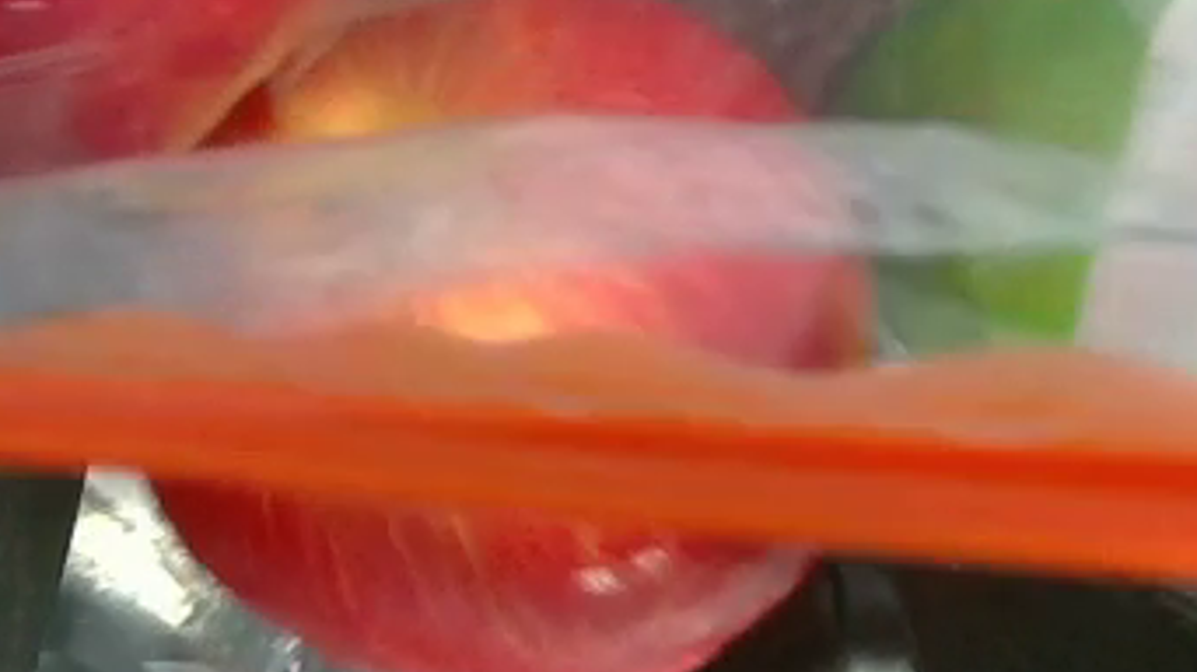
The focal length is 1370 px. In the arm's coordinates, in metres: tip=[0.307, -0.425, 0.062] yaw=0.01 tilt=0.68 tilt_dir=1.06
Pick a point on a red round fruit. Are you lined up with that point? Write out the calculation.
Red round fruit: pixel (488, 582)
Going straight down, the gripper lands at: (474, 417)
Gap right in the picture ~ -0.009 m
Gap up in the picture ~ -0.004 m
Picture right, in the arm's axes = (cos(yaw), sin(yaw)) = (cos(0.01), sin(0.01)) = (1.000, 0.010)
Picture up, in the arm's axes = (-sin(yaw), cos(yaw)) = (-0.010, 1.000)
Move = gap right * picture right + gap up * picture up = -0.009 * (1.000, 0.010) + (-0.004) * (-0.010, 1.000) = (-0.009, -0.004) m
New position = tip + move = (0.307, -0.425) + (-0.009, -0.004) = (0.298, -0.429) m
Distance to move = sqrt((-0.009)**2 + (-0.004)**2) = 0.010 m
Lined up (within 0.02 m)? 0.010 < 0.02, so yes
